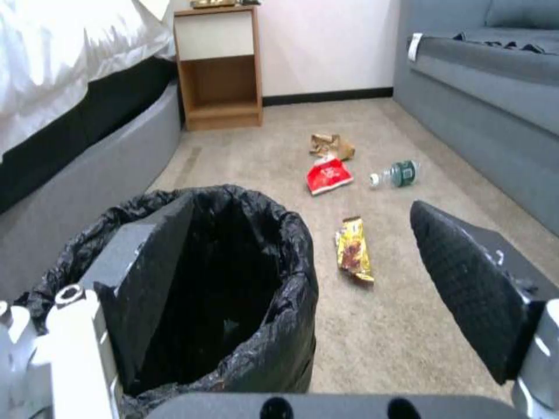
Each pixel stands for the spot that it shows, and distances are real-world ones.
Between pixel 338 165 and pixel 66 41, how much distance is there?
0.803 meters

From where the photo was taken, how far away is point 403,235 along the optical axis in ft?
2.513

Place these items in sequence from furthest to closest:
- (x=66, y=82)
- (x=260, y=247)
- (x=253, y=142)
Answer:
(x=253, y=142) > (x=66, y=82) > (x=260, y=247)

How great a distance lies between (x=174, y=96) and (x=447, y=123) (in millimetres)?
1227

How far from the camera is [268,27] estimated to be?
1.632 meters

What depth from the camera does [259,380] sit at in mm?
191

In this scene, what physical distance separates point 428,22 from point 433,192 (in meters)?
0.909

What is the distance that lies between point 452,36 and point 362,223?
30.57 inches

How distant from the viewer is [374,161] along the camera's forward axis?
111.6 cm

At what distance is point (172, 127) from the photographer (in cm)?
127.2

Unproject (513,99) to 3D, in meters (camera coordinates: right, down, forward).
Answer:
(0.672, -0.237, 0.813)

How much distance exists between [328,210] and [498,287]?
2.595 ft

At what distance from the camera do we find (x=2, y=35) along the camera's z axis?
49.1 centimetres

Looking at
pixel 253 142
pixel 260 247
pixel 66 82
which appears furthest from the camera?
pixel 253 142

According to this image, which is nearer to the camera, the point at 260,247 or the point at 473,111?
the point at 260,247

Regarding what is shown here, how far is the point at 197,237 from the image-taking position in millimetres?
394

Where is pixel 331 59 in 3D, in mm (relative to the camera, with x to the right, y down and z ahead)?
(309, -679, 1708)

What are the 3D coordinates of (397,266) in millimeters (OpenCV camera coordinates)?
(281, 103, 680)

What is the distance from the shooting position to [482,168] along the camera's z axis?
97.4 centimetres

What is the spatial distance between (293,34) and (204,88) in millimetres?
586

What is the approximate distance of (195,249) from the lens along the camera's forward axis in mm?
399

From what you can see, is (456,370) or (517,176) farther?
(517,176)

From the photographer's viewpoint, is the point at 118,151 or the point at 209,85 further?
the point at 209,85
